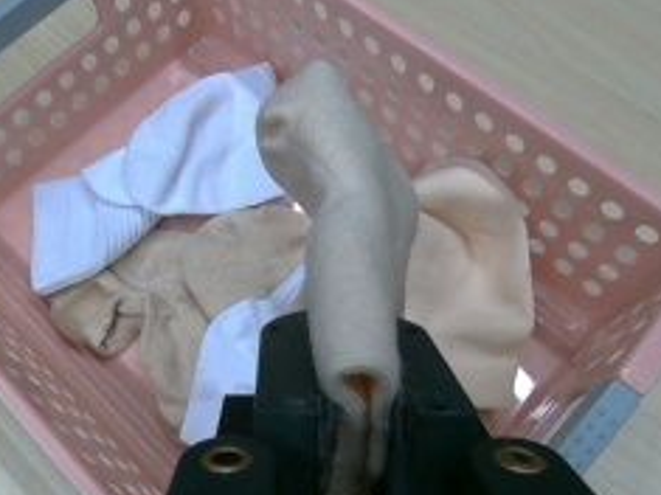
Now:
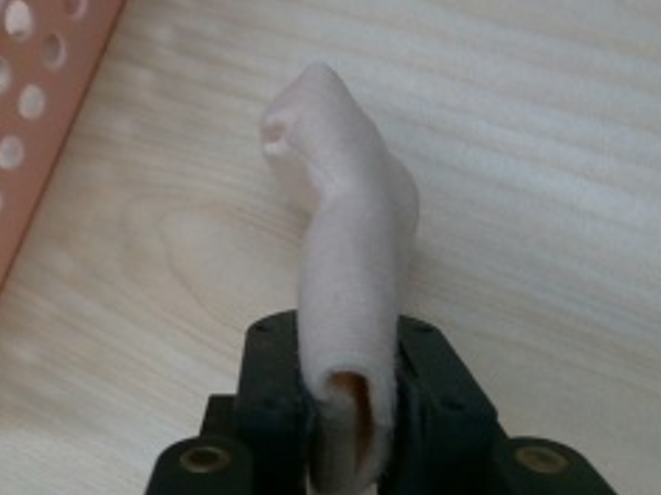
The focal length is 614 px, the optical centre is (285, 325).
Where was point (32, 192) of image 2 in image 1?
out of view
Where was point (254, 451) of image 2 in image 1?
on the gripper
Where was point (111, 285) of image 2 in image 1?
out of view
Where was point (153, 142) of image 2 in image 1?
out of view
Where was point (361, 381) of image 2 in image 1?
on the gripper
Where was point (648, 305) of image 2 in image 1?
out of view
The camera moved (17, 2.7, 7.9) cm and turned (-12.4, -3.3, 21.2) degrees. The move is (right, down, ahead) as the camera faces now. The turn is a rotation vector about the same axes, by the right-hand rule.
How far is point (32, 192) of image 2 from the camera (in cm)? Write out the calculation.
In image 1: out of view, so can't triangulate
Estimated depth: about 18.0 cm
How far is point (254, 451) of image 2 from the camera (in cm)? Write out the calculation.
In image 1: it moves with the camera, so can't triangulate
Estimated depth: about 7.6 cm
